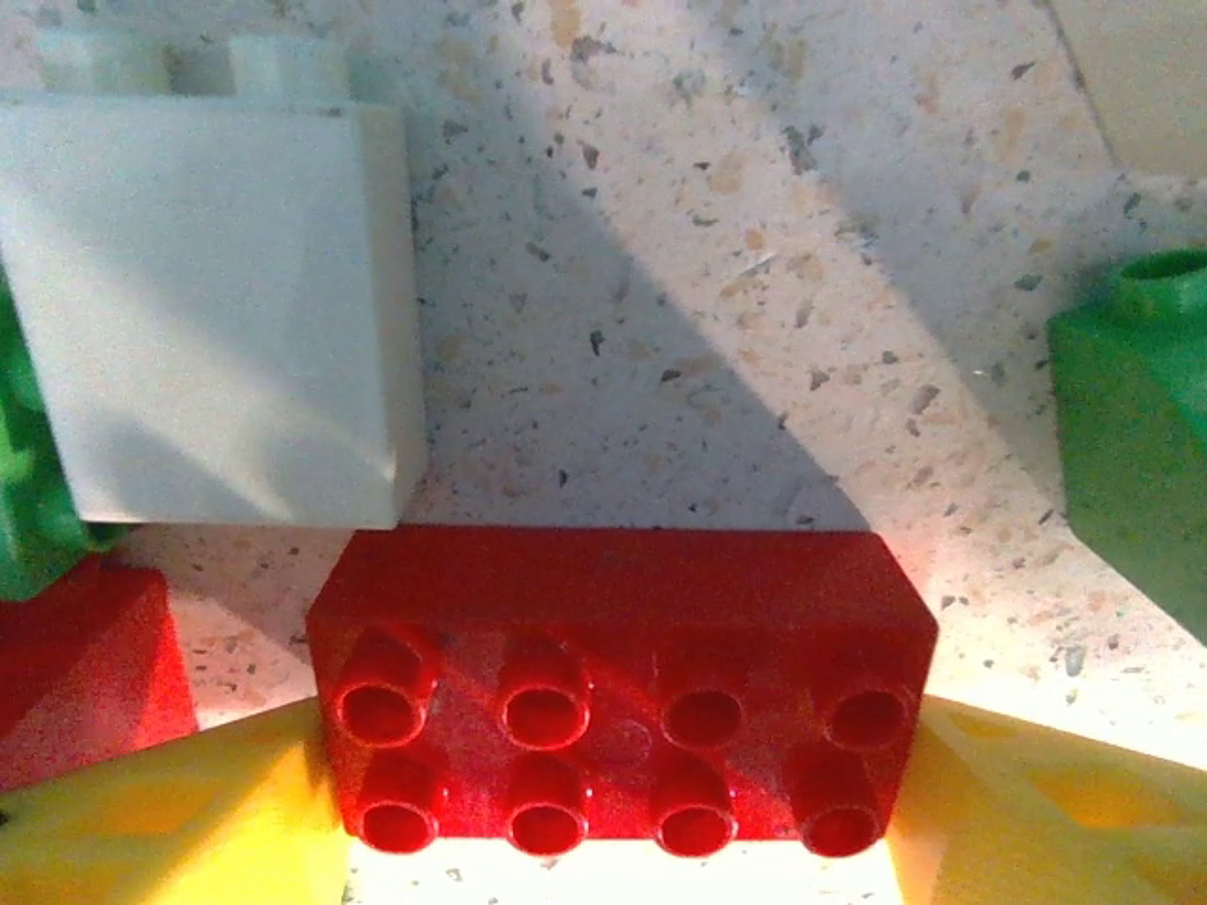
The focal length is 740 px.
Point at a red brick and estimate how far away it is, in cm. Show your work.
Pixel: (623, 689)
Edge pixels: (320, 688), (922, 696)
Size in the image = √((922 - 320)² + (696 - 688)²) = 602 px
Physical size ≈ 6.3 cm
Distance from the camera = focal length · physical size / size in the image = 740 · 6.3 / 602 = 7.7 cm
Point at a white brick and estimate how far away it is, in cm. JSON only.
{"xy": [208, 312], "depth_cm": 6.4}
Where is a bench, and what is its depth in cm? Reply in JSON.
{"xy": [755, 283], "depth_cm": 7.8}
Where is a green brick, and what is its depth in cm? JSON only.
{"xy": [1132, 453], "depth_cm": 7.2}
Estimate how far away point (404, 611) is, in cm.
7.4
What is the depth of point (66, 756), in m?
0.077
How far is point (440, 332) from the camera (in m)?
0.080
